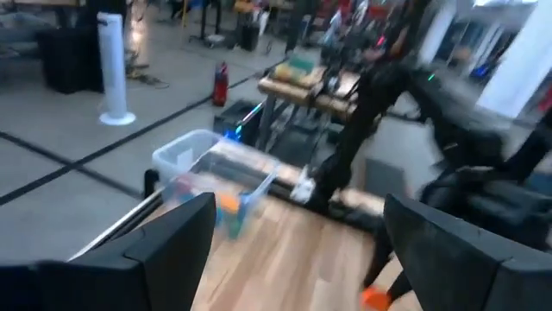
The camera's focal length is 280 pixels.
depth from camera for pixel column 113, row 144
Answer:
2.37 metres.
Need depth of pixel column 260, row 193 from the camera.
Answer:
0.61 metres.
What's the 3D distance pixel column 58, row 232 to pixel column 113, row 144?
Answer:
0.99 metres.
